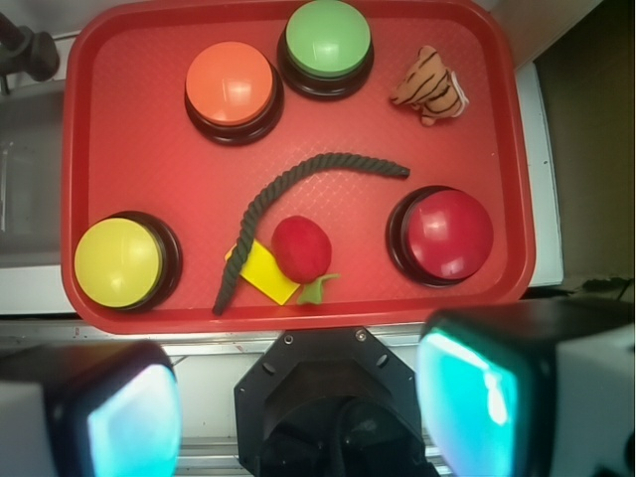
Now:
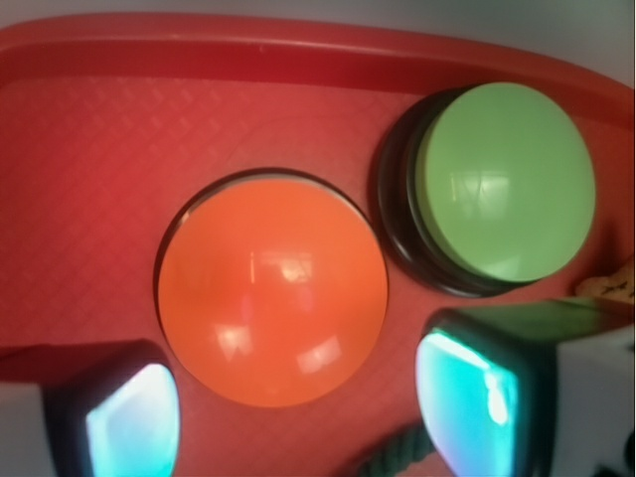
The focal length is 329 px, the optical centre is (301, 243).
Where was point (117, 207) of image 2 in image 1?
[175, 72]
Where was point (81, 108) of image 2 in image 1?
[160, 36]
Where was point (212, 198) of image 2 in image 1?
[211, 48]
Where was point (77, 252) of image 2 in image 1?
[157, 91]
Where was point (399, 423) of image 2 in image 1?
[302, 162]
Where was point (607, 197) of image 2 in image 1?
[417, 57]
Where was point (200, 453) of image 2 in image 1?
[207, 174]
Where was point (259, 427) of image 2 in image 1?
[235, 162]
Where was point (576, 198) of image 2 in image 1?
[363, 39]
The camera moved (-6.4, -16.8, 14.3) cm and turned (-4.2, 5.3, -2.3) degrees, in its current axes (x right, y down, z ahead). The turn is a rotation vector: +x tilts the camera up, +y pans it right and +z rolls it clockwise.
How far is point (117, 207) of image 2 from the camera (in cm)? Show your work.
Match in image 1: (175, 72)
Lens distortion: small
Without the rotation = (175, 72) rotated by (4.2, -5.3, 2.3) degrees = (140, 26)
Disparity in y = 26 - 207 = -181 px
Pixels from centre = 26 - 243 = -217 px
Depth = (focal length * move down - pixels from centre * move ahead) / disparity = (329 * (-16.8) - (-217) * 14.3) / (-181) = (-5527.2 - (-3103.1)) / (-181) = -2424.1 / (-181) = 13.4 cm
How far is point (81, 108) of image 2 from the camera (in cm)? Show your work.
Match in image 1: (160, 36)
Lens distortion: too large to triangulate
Depth ≈ 12.3 cm
